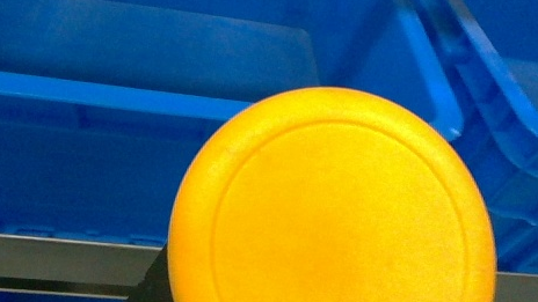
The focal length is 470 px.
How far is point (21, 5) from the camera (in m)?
0.529
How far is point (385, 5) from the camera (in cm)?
38.1
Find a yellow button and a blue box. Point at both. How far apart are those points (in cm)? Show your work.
Yellow button: pixel (332, 230), depth ~ 6.4 cm
Blue box: pixel (36, 87), depth ~ 22.7 cm
Gap in the image plane ~ 11.6 cm
Depth gap = 22.7 - 6.4 = 16.3 cm
Total distance = sqrt(gap in the image plane**2 + depth gap**2) = sqrt(11.6**2 + 16.3**2) = 20.0 cm
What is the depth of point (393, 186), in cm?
6.5
